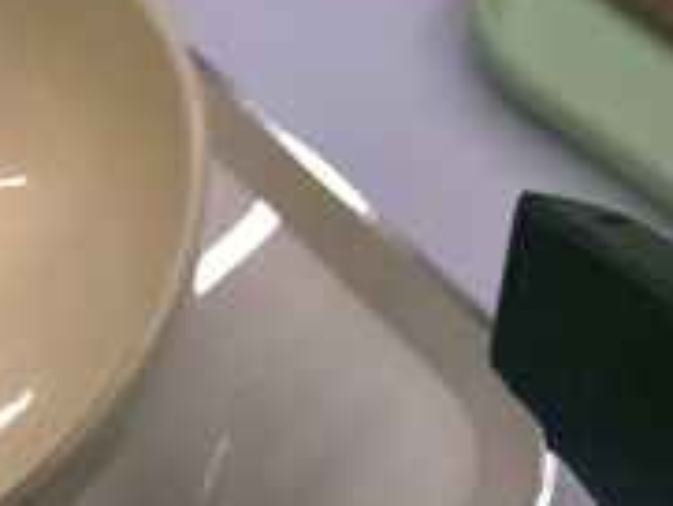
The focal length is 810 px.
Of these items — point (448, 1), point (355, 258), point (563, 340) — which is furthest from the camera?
point (448, 1)

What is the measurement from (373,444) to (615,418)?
7.3 centimetres

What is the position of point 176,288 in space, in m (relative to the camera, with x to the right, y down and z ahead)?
(-0.020, 0.004, 0.100)

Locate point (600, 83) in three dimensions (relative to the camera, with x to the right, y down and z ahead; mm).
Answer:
(57, -38, 199)

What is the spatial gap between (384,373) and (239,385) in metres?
0.029

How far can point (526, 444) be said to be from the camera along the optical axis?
0.155m

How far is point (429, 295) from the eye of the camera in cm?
16.0

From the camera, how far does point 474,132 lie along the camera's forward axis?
0.195 meters

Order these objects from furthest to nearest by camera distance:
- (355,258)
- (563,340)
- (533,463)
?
(355,258), (533,463), (563,340)

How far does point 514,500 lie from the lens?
15.2 centimetres

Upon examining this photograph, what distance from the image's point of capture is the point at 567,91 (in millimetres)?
197

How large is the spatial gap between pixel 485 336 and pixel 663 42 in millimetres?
94

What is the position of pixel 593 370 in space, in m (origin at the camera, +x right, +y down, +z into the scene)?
(0.027, 0.013, 0.095)

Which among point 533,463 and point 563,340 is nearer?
point 563,340

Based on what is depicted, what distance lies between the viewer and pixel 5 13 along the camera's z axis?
141 mm

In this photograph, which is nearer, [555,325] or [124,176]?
[555,325]

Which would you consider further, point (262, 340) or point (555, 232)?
point (262, 340)

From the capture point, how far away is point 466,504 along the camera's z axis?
15.5cm

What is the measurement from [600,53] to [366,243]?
77mm

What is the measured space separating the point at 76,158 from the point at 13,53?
0.98 inches

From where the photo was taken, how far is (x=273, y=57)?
203 mm

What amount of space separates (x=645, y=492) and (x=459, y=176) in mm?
109

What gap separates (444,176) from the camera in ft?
0.620
